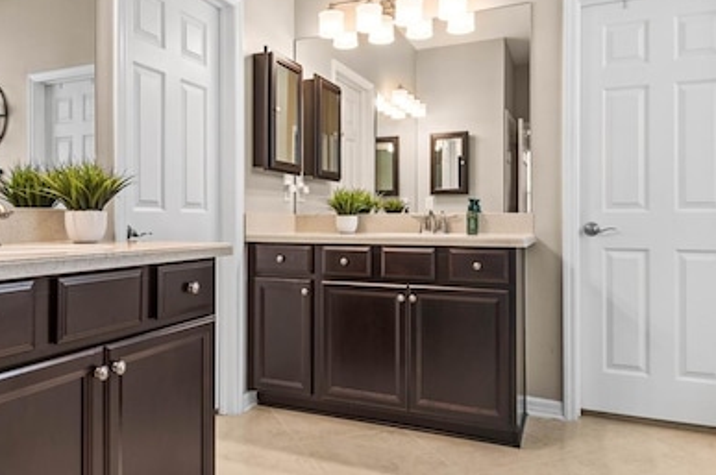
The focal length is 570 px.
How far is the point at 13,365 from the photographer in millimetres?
1108

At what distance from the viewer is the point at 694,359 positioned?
2857 millimetres

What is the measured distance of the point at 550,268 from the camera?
296 cm

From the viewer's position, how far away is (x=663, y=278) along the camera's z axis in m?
2.87

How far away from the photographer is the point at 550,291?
2.97m

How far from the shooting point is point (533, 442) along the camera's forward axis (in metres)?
2.62

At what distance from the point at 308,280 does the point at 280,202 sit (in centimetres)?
65

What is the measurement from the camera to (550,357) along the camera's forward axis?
2.99 metres

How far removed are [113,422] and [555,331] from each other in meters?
2.26

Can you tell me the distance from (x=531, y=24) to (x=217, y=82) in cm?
163

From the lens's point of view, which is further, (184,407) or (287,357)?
(287,357)

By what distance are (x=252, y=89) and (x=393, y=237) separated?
1.14 meters

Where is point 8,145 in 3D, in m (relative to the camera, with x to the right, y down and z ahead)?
(-1.08, -0.29, 1.69)

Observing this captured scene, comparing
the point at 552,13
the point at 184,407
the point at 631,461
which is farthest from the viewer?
the point at 552,13

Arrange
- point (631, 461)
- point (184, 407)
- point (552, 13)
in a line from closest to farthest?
point (184, 407) → point (631, 461) → point (552, 13)

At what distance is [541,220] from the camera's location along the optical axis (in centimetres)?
297

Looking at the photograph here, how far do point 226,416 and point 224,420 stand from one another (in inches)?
2.2

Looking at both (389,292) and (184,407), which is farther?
(389,292)

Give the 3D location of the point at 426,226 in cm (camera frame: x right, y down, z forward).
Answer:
(37, -6, 317)

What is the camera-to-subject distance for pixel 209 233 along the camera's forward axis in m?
2.84

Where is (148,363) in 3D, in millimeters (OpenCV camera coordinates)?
(-543, 324, 1457)

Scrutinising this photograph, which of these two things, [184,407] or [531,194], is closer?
[184,407]

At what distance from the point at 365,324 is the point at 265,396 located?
28.6 inches
